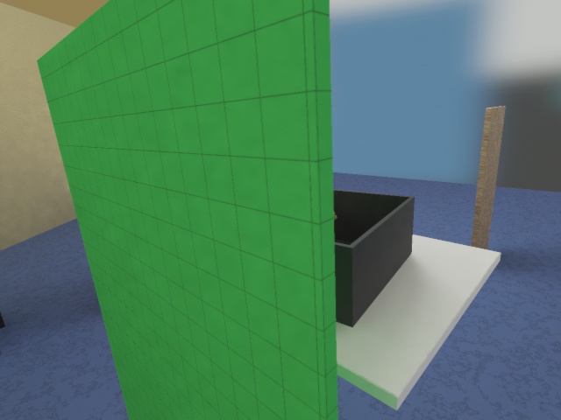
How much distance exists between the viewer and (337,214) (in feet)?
3.417

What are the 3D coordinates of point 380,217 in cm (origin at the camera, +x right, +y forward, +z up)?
(29.7, 95.5, -2.2)

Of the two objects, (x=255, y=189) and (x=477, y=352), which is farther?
(x=477, y=352)

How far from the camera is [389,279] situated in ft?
2.609

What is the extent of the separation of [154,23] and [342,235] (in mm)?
830

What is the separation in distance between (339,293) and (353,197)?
426mm

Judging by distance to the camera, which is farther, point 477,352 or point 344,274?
point 477,352

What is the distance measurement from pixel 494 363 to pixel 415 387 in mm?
419

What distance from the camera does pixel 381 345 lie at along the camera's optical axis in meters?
0.587

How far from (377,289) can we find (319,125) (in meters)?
0.579

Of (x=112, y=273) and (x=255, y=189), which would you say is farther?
(x=112, y=273)

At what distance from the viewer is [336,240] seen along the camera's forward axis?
1.063 m

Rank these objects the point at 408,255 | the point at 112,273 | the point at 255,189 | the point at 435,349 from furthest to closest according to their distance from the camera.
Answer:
the point at 408,255 → the point at 112,273 → the point at 435,349 → the point at 255,189

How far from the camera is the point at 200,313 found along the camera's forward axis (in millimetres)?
455

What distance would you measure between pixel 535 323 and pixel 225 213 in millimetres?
2081

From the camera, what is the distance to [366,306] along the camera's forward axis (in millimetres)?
687

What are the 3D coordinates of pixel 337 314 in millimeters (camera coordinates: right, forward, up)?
(114, 651, -211)

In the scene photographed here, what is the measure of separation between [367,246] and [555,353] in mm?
1541

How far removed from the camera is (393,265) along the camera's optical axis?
80.5 centimetres

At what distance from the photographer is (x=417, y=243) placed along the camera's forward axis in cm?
100.6

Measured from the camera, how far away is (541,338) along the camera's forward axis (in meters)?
1.625

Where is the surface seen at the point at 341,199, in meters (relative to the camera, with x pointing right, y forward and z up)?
(0.192, 1.018, 0.035)

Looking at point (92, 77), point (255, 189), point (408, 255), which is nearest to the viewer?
point (255, 189)
